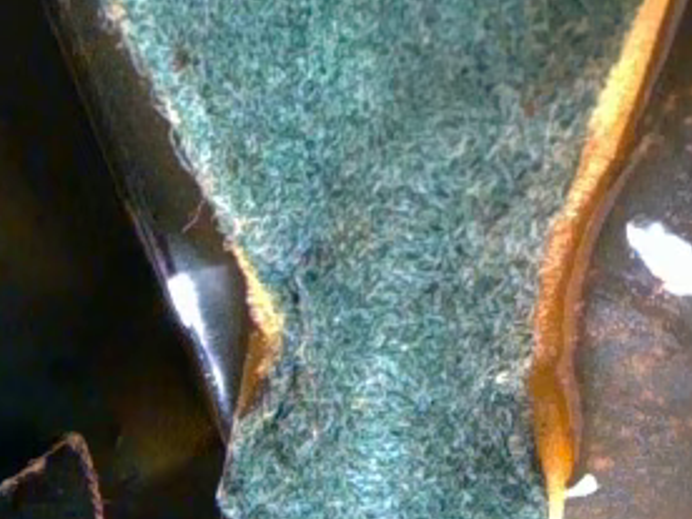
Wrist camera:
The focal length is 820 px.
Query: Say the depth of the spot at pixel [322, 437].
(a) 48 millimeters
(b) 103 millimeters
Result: (b) 103 millimeters
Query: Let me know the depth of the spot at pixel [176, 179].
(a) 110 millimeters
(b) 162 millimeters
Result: (a) 110 millimeters
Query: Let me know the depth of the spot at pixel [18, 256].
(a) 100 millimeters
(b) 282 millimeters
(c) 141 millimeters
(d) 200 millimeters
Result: (a) 100 millimeters
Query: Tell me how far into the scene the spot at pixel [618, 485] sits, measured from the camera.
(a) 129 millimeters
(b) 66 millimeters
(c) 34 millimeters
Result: (a) 129 millimeters
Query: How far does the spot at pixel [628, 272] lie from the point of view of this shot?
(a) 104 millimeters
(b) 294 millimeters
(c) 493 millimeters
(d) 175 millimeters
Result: (a) 104 millimeters
